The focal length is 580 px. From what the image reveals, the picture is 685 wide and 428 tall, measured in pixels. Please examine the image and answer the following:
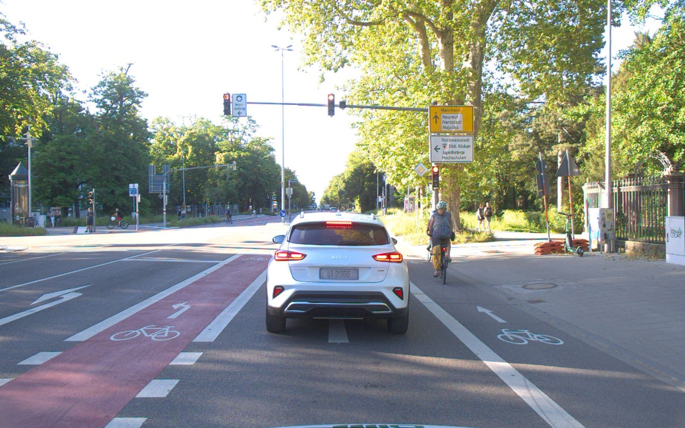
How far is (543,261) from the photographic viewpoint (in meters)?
15.6

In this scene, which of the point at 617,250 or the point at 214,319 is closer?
the point at 214,319

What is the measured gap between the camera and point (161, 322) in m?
7.85

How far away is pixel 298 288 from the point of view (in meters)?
6.69

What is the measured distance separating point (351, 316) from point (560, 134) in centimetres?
7415

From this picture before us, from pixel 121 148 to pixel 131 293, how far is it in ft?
197

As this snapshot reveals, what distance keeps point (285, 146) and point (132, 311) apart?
40.8m

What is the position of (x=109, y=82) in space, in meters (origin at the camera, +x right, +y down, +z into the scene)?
(-25.54, -13.02, 61.63)

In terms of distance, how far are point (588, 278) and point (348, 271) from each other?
23.4 ft

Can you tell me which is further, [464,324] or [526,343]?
[464,324]

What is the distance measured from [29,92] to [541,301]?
1985 cm

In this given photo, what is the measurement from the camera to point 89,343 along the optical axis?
260 inches

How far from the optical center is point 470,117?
23.1 m

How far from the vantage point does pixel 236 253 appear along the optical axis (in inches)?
776

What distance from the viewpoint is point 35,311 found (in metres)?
8.65

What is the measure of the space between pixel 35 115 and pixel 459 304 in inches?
819

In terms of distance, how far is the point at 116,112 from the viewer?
204 feet

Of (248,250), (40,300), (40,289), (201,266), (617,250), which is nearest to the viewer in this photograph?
(40,300)

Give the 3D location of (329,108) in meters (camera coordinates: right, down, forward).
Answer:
(-0.75, -3.85, 22.84)

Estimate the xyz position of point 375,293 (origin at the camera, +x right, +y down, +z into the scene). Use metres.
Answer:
(0.32, 0.92, 6.71)

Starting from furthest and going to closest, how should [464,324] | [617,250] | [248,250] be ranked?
[248,250], [617,250], [464,324]

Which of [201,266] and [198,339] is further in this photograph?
[201,266]

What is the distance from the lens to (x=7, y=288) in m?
11.0
